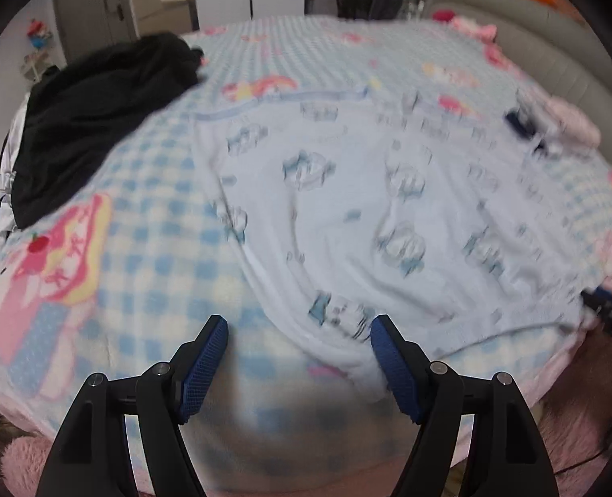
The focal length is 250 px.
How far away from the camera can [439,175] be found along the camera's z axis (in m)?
0.207

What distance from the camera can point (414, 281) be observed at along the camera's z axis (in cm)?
14.7

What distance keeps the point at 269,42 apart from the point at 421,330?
30.65 inches

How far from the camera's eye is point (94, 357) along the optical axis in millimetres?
97

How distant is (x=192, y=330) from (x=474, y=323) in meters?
0.174

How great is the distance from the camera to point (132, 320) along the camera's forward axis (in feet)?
0.387

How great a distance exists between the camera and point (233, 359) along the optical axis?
0.113 m

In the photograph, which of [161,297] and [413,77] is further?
[413,77]

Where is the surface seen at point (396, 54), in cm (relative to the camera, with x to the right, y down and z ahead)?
(25.5, -53.5, 49.3)

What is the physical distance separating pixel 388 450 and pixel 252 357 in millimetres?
94

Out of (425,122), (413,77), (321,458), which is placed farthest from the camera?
(413,77)

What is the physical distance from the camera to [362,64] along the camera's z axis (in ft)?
1.314

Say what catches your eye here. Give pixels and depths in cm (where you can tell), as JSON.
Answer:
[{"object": "blue-checked blanket", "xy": [154, 213], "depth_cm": 16.3}, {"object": "pale blue printed garment", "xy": [363, 188], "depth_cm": 18.9}, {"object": "black garment", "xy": [98, 120]}]

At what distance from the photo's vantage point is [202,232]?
0.157 meters

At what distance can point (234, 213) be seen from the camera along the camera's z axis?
0.561 feet

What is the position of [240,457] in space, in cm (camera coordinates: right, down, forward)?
(-3.2, 10.6, 8.8)

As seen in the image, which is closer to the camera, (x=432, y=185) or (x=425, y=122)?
(x=432, y=185)

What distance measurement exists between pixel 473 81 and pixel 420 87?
0.806ft
